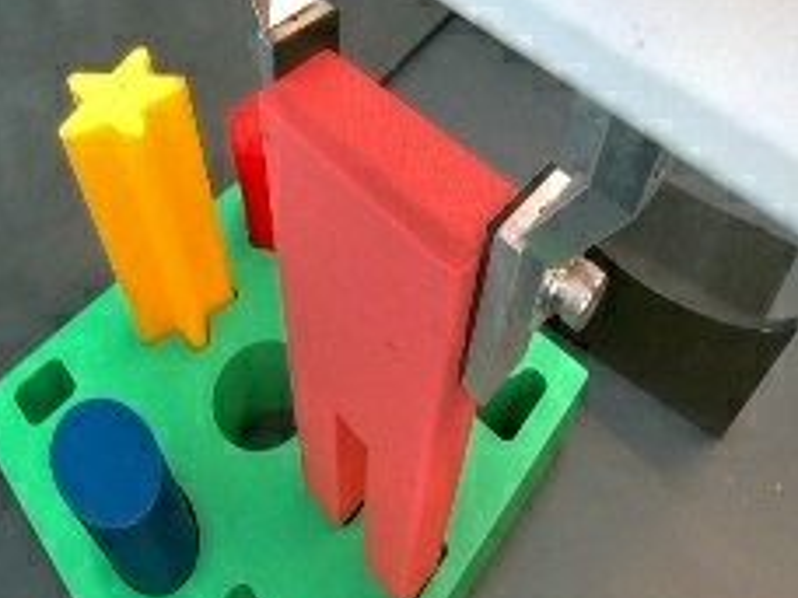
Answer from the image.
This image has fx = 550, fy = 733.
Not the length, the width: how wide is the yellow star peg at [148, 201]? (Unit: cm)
5.2 centimeters.

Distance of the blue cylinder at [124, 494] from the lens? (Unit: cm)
20.1 centimeters.

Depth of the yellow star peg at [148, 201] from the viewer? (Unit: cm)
23.9 centimeters.

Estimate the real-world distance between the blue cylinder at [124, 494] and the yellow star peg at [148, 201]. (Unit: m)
0.098 meters.

